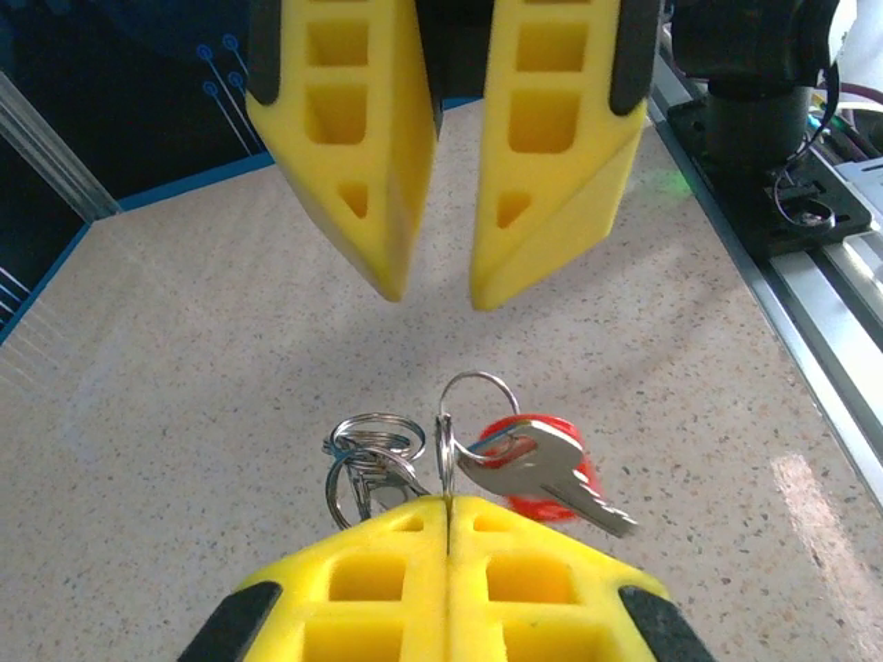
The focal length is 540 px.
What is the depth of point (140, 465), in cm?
38.7
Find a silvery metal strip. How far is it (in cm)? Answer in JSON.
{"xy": [25, 130], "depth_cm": 68.3}
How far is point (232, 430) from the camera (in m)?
0.381
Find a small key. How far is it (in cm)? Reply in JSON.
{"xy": [534, 461], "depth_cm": 12.2}
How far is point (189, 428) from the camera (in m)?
0.397
